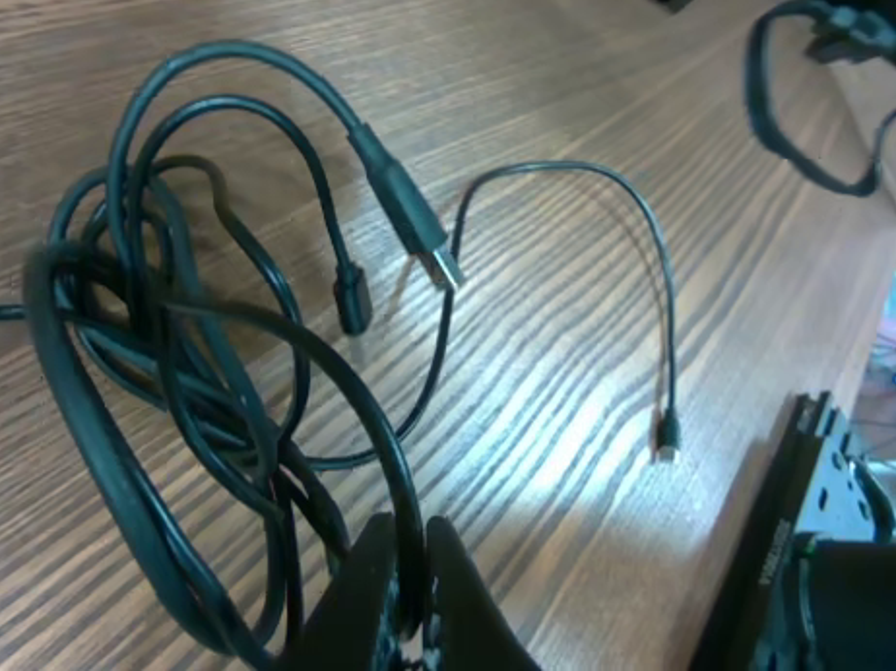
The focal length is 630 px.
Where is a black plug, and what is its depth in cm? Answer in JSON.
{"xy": [352, 295], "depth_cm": 21.9}
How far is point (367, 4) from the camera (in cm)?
26.9
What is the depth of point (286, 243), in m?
0.22
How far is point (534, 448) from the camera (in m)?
0.26
